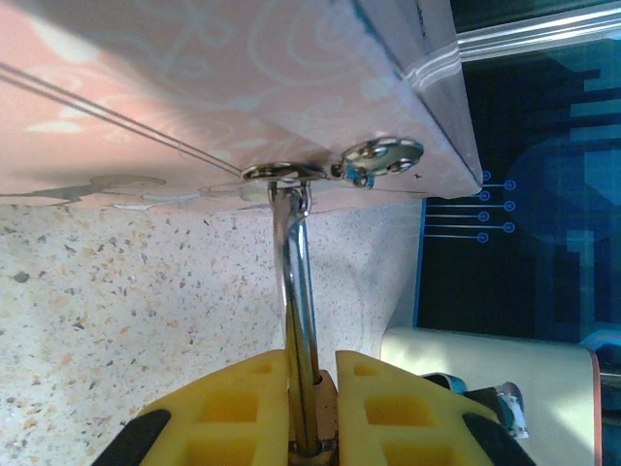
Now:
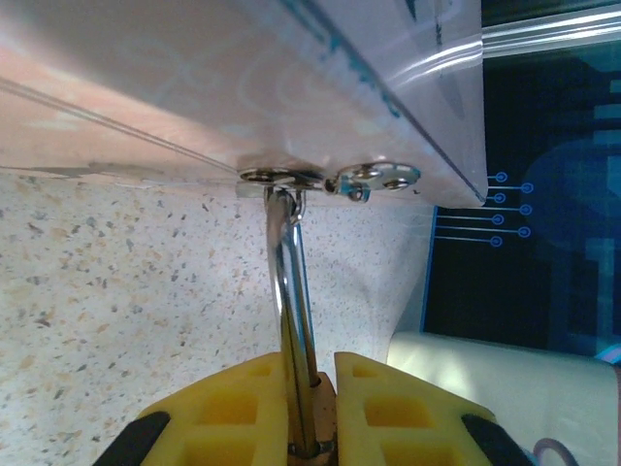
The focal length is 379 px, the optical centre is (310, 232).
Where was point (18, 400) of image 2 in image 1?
[62, 390]
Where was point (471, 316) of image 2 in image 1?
[461, 310]
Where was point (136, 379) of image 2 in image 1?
[153, 372]
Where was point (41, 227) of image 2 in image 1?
[74, 248]
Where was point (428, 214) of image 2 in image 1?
[416, 213]
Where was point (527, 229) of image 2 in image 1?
[511, 225]
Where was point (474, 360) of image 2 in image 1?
[463, 351]
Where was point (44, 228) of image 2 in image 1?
[76, 248]
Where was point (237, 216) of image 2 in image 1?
[234, 228]
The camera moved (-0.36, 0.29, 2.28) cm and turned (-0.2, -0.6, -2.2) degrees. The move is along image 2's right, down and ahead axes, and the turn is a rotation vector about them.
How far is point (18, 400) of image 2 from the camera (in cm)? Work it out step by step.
In image 1: (62, 390)
Lens distortion: small
Corrected for the turn = (62, 390) rotated by (0.2, 0.6, 2.2) degrees = (62, 378)
Shift in x = 62 - 18 = 44 px
Pixels from centre = 62 - 310 = -248 px
Depth = (focal length * move right - pixels from centre * move ahead) / shift = (379 * (-0.36) - (-248) * 2.28) / 44 = (-136.44 - (-565.44)) / 44 = 429 / 44 = 9.8 cm
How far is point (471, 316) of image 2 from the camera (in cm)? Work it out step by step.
In image 1: (461, 310)
Lens distortion: small
Corrected for the turn = (461, 310) rotated by (0.2, 0.6, 2.2) degrees = (462, 315)
Shift in x = 462 - 471 = -9 px, too small to triangulate
Depth by eye ~ 59.8 cm
